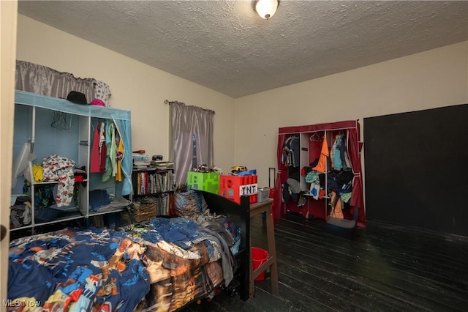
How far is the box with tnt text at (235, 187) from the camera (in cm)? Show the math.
Opposite edges: (219, 188), (257, 188)
Physical span ≈ 36.4 cm
Span in pixels = 257 − 219 = 38 px
Focal length ≈ 190 px
Depth = focal length × physical span / span in pixels = 190 × 36.4 / 38 = 182.0 cm
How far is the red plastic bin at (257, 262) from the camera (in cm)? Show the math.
Opposite edges: (260, 247), (260, 281)
Physical span ≈ 34.2 cm
Span in pixels = 281 − 247 = 34 px
Depth = focal length × physical span / span in pixels = 190 × 34.2 / 34 = 191.1 cm
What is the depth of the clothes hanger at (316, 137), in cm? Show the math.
Opposite edges: (309, 137), (322, 137)
Physical span ≈ 28.7 cm
Span in pixels = 322 − 309 = 13 px
Depth = focal length × physical span / span in pixels = 190 × 28.7 / 13 = 419.5 cm
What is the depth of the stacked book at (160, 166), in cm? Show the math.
Opposite edges: (150, 165), (173, 165)
Physical span ≈ 38.9 cm
Span in pixels = 173 − 150 = 23 px
Depth = focal length × physical span / span in pixels = 190 × 38.9 / 23 = 321.3 cm
